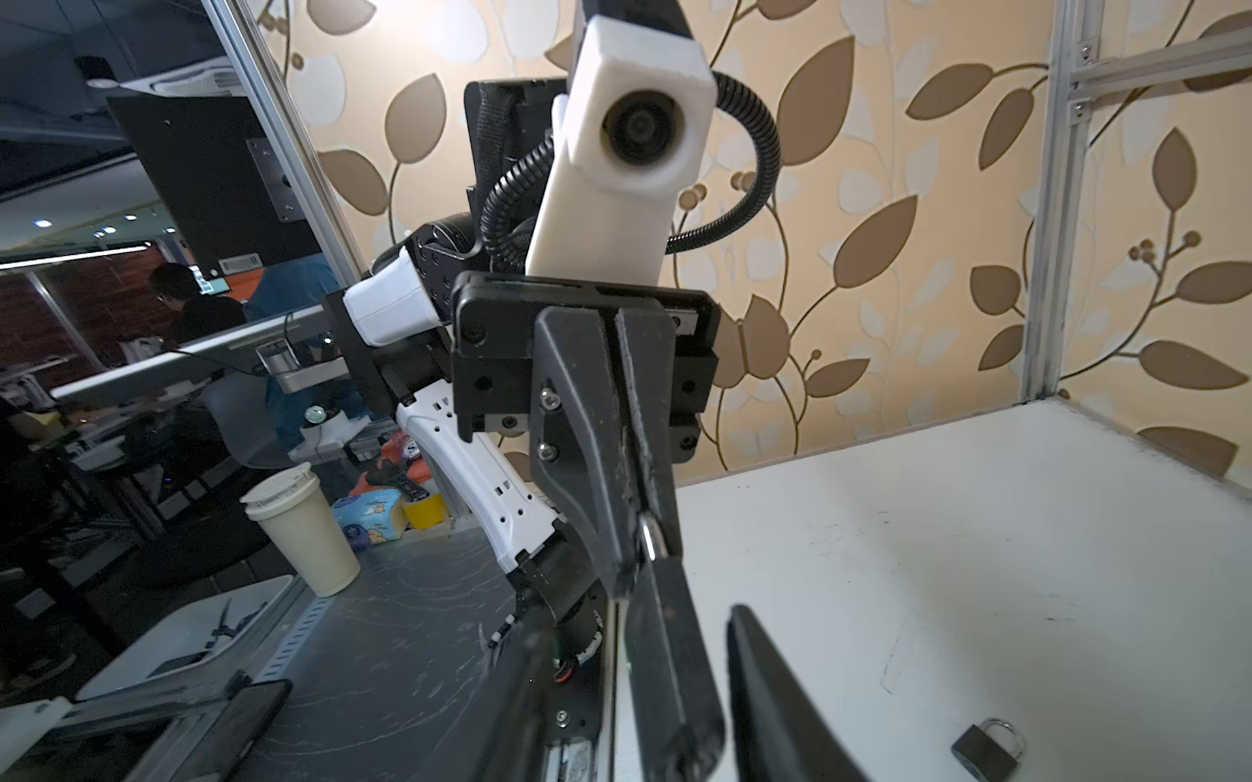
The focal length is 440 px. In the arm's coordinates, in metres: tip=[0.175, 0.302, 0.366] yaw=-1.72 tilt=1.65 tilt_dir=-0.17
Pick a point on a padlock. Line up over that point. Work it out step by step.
Padlock: pixel (975, 758)
Spot straight below the gripper: (637, 630)
Offset right in the picture ≈ 0.188 m
Offset up in the picture ≈ 0.137 m, ignoring height (the point only appears below the landing spot because of the viewpoint)
Picture right, in the arm's axes = (cos(yaw), sin(yaw)) = (cos(-1.72), sin(-1.72)) = (-0.149, -0.989)
Picture up, in the arm's axes = (-sin(yaw), cos(yaw)) = (0.989, -0.149)
Move = offset right · picture right + offset up · picture up = 0.188 · (-0.149, -0.989) + 0.137 · (0.989, -0.149) = (0.107, -0.206) m
Goal = tip + move = (0.175, 0.302) + (0.107, -0.206) = (0.282, 0.096) m
Length of the move = √(0.107² + (-0.206)²) = 0.232 m
Lined up already (within 0.02 m)? 0.232 ≥ 0.02, so no
